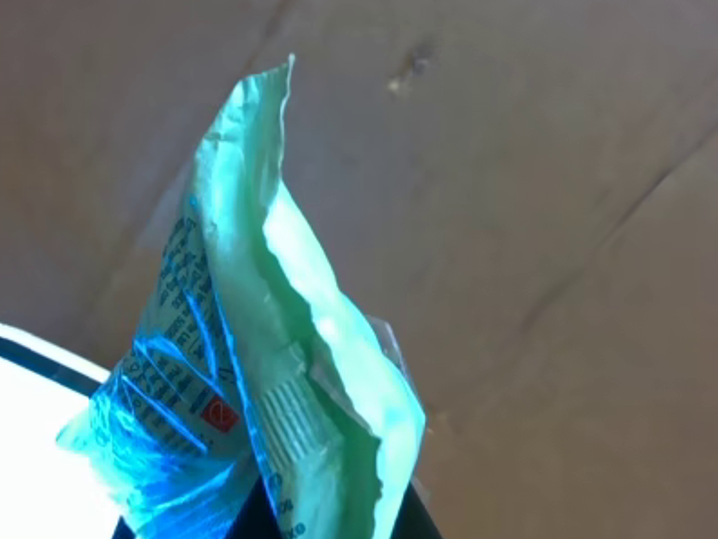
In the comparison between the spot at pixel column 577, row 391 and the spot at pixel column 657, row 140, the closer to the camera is the spot at pixel column 657, row 140.
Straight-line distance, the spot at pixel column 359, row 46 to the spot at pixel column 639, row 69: 9.5 cm.
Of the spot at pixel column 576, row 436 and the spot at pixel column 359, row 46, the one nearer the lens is the spot at pixel column 359, row 46.
